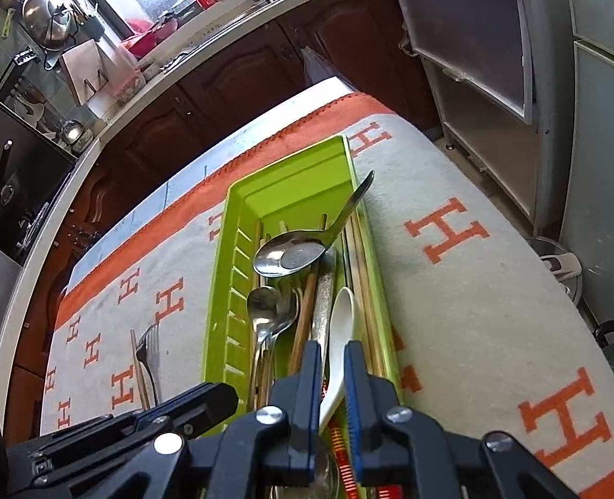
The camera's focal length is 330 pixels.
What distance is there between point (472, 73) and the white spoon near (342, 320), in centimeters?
About 73.8 cm.

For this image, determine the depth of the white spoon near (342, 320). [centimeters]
About 19.3 cm.

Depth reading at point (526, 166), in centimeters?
About 63.5 cm.

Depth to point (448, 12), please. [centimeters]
About 56.6 cm.

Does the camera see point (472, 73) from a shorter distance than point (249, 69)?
Yes.

